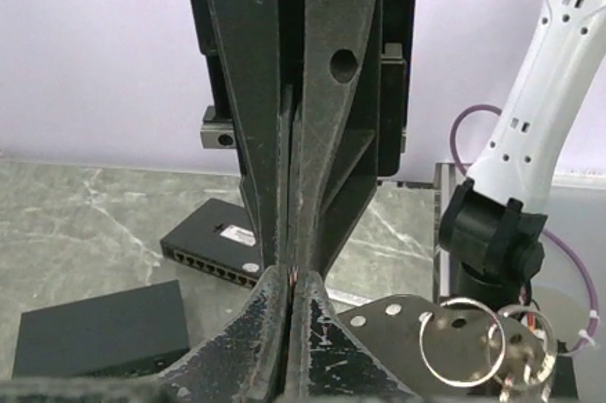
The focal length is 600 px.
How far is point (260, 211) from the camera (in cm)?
17.1
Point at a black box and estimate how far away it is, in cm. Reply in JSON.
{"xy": [109, 336], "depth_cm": 57.1}
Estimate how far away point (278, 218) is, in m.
0.17
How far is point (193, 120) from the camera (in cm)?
87.0
